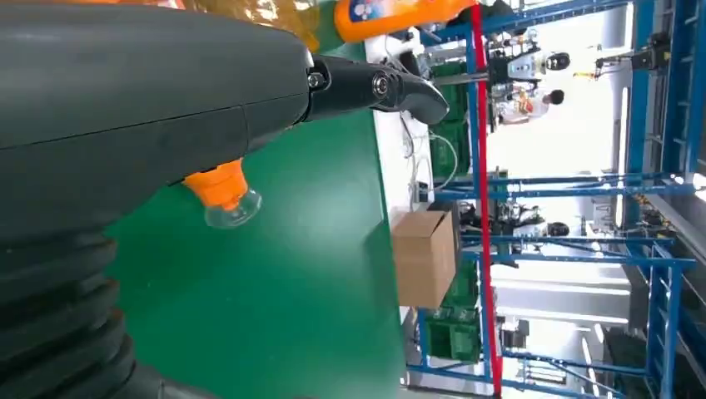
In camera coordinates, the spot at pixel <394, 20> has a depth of 67.3 cm.
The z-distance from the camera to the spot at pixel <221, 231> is 43.4 cm.
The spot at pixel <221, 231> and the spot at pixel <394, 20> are 50.3 cm apart.
